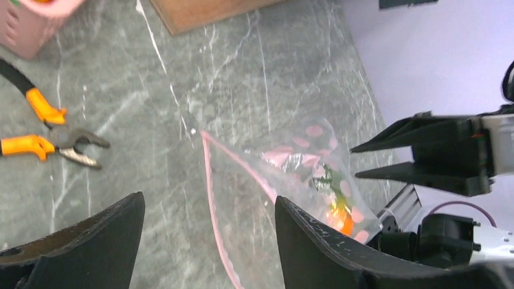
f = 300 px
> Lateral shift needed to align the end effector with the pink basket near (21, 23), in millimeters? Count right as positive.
-143
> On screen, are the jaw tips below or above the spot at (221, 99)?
below
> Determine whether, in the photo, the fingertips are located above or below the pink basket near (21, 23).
below
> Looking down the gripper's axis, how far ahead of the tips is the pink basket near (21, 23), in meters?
0.137
